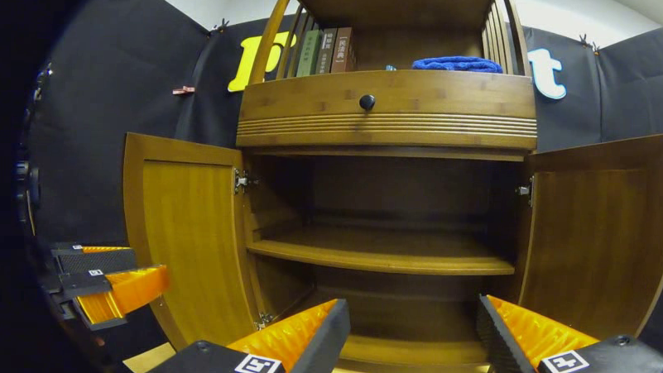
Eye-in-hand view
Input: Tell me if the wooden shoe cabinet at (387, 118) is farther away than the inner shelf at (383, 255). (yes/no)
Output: No.
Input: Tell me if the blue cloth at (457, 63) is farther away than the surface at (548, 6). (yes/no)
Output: No.
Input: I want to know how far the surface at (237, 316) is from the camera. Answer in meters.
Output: 0.472 meters.
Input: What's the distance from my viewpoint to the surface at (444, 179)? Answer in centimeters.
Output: 73.7 centimeters.
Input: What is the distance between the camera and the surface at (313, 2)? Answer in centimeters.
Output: 60.9 centimeters.
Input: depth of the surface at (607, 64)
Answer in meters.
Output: 0.569 meters.
